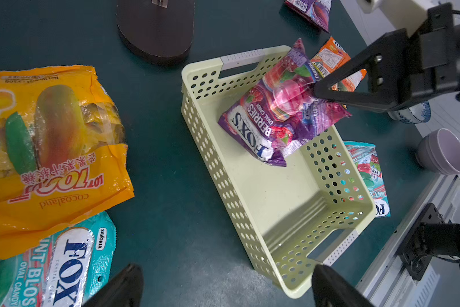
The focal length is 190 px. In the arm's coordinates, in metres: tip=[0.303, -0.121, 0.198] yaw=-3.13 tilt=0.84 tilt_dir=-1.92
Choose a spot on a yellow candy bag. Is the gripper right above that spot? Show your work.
Yellow candy bag: pixel (42, 148)
Where the gripper would land: (178, 247)
Error right in the image ≈ -0.148 m
Error up in the image ≈ 0.096 m
Image right, in the arm's axes = (cos(yaw), sin(yaw)) = (cos(-3.13), sin(-3.13)) = (-1.000, -0.012)
Image up, in the arm's axes = (-sin(yaw), cos(yaw)) = (0.012, -1.000)
Move = error right × image right + error up × image up = -0.148 × (-1.000, -0.012) + 0.096 × (0.012, -1.000) = (0.149, -0.094) m
New position = tip + move = (0.303, -0.121) + (0.149, -0.094) = (0.452, -0.215) m
Distance to move = √(0.149² + (-0.094)²) = 0.176 m
Lined up (within 0.02 m)? 0.176 ≥ 0.02, so no
